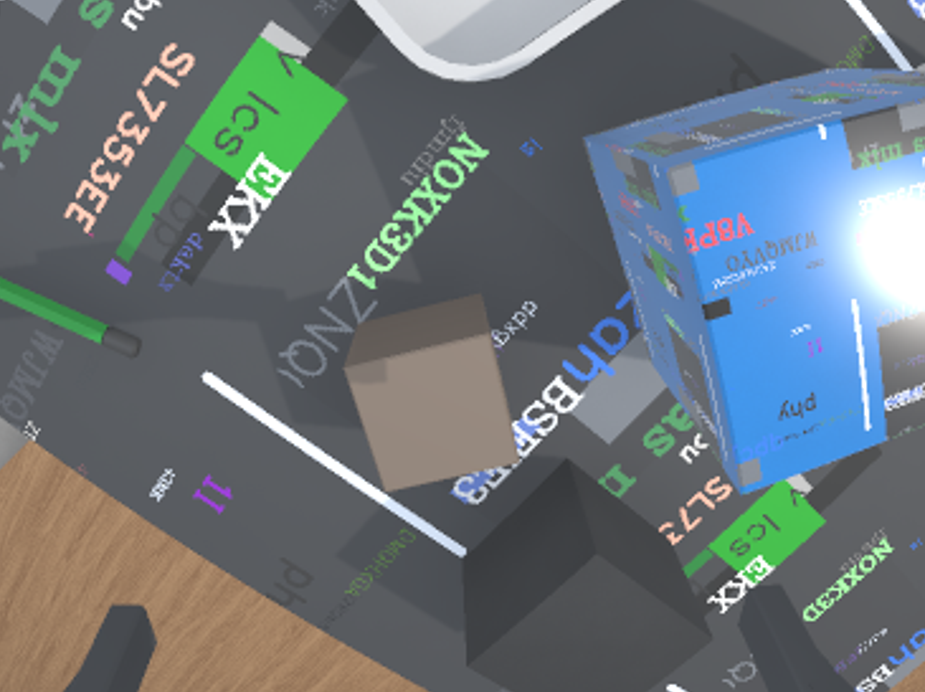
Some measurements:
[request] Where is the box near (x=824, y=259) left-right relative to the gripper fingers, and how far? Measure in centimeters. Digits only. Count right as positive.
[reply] 8.0
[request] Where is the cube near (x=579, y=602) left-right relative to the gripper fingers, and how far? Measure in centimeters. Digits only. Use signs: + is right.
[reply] 4.2
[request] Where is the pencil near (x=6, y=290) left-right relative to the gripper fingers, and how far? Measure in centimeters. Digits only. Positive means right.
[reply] -15.1
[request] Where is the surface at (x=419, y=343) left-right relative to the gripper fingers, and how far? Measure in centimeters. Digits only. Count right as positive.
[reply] -0.6
